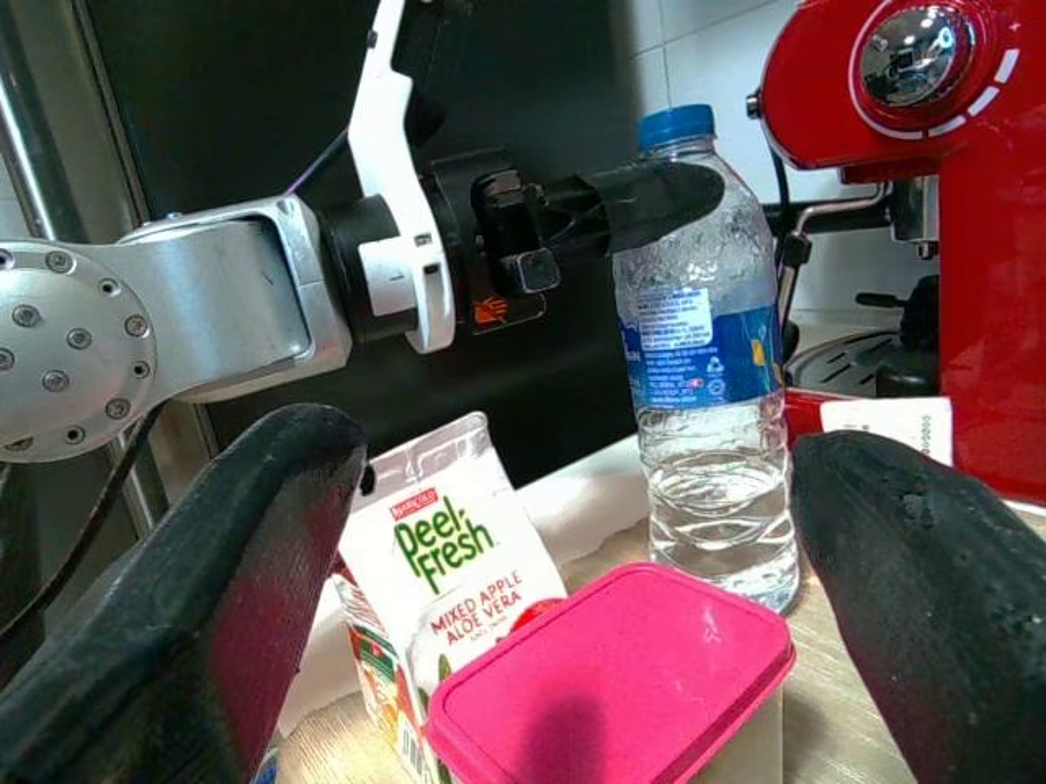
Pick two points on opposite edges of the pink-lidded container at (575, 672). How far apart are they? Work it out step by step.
True size ≈ 9.6 cm
Opposite edges: (453, 672), (788, 672)
Size in pixels = 788 - 453 = 335 px
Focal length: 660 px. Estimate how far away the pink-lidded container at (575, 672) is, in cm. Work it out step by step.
Distance from the camera = focal length × true size / size in pixels = 660 × 9.6 / 335 = 18.9 cm
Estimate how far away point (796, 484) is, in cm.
9.7
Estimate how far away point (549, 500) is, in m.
0.415
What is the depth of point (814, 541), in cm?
9.2
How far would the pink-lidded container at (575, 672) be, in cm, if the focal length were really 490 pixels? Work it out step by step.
Distance from the camera = focal length × true size / size in pixels = 490 × 9.6 / 335 = 14.0 cm
